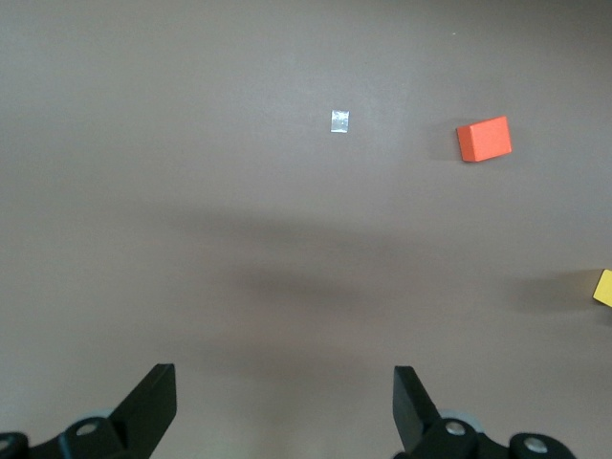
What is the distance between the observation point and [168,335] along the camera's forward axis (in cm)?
61.4

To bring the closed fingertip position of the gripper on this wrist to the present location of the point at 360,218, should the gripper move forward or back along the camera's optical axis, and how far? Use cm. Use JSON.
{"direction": "forward", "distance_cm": 39.9}

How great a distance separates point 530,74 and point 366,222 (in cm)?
30.6

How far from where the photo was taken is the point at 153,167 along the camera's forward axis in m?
0.55

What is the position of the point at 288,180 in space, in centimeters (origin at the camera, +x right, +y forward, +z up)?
(-3.1, 55.3, 7.9)

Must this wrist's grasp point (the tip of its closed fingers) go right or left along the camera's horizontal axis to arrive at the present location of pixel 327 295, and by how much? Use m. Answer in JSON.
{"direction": "right", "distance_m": 0.040}

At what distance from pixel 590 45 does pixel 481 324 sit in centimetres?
42.8

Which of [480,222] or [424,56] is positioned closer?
[424,56]

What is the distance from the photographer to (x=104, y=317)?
61.0 centimetres

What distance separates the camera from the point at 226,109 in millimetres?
531

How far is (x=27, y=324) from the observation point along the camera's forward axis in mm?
616

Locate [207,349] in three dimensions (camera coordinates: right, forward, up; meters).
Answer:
(-0.169, 0.618, -0.194)

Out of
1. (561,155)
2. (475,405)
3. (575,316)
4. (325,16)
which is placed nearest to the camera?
(325,16)

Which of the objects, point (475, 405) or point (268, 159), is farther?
point (475, 405)

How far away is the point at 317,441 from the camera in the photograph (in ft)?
2.15

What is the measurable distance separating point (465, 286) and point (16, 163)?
0.71 metres

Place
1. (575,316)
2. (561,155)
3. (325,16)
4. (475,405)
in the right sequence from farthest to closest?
1. (475,405)
2. (575,316)
3. (561,155)
4. (325,16)

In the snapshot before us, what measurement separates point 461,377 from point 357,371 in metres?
0.17

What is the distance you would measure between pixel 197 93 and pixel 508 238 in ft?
1.68

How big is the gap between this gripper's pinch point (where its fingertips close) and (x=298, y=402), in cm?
52.5

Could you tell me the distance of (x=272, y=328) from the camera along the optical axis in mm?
607

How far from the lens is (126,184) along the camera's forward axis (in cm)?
55.9

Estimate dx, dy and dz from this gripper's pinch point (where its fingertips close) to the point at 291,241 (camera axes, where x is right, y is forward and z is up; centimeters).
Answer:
(-1.7, 40.9, 5.0)

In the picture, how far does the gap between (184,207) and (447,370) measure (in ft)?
1.65

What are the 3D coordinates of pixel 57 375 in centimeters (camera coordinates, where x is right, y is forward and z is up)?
(-43.5, 63.7, -24.6)

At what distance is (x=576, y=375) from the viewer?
0.61 metres

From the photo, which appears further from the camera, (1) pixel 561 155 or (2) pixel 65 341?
(2) pixel 65 341
